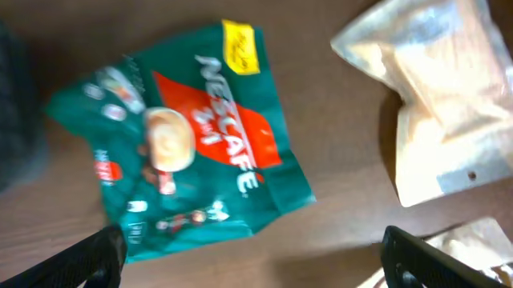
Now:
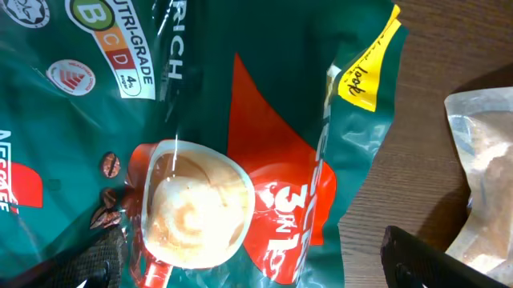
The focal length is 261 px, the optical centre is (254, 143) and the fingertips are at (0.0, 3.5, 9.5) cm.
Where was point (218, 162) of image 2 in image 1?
[166, 112]
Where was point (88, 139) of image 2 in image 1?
[129, 141]
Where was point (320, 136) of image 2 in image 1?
[206, 85]
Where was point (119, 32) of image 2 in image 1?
[122, 86]
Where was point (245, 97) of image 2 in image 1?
[165, 84]
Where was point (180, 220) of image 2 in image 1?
[164, 145]
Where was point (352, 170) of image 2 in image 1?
[270, 109]
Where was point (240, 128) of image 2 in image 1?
[168, 96]
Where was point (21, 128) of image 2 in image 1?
[108, 147]
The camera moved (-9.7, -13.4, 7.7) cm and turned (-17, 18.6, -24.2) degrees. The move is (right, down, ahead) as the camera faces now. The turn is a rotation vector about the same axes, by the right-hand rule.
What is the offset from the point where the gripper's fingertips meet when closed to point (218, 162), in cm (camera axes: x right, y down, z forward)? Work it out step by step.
Same point in image 1: (166, 112)
Lens distortion: small
Without the rotation = (166, 112) rotated by (17, -18.6, 24.2) degrees = (88, -52)
Shift in y = -52 - 162 = -214 px
Pixels from centre = -52 - 143 = -195 px
Depth = (focal length * move down - pixels from centre * move ahead) / shift = (261 * (-13.4) - (-195) * 7.7) / (-214) = (-3497.4 - (-1501.5)) / (-214) = -1995.9 / (-214) = 9.3 cm
Right of the camera = (x - centre x) * depth / focal length = (218 - 254) * 9.3 / 261 = -1.3 cm
Down from the camera = (y - centre y) * depth / focal length = (162 - 143) * 9.3 / 261 = 0.7 cm
From the fingertips = (right, down, depth) - fingertips = (-1.3, 0.7, 9.3) - (0.0, 3.5, 9.5) = (-1.3, -2.8, -0.2) cm
If I closed now, would that point be between the fingertips? no
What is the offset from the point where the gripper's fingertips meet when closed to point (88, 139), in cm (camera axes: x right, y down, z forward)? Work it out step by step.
Same point in image 1: (129, 141)
Lens distortion: small
Without the rotation = (129, 141) rotated by (17, -18.6, 24.2) degrees = (20, -43)
Shift in y = -43 - 139 = -182 px
Pixels from centre = -43 - 143 = -186 px
Depth = (focal length * move down - pixels from centre * move ahead) / shift = (261 * (-13.4) - (-186) * 7.7) / (-182) = (-3497.4 - (-1432.2)) / (-182) = -2065.2 / (-182) = 11.3 cm
Right of the camera = (x - centre x) * depth / focal length = (88 - 254) * 11.3 / 261 = -7.2 cm
Down from the camera = (y - centre y) * depth / focal length = (139 - 143) * 11.3 / 261 = -0.2 cm
From the fingertips = (right, down, depth) - fingertips = (-7.2, -0.2, 11.3) - (0.0, 3.5, 9.5) = (-7.2, -3.7, 1.8) cm
If I closed now, would that point be between the fingertips? no
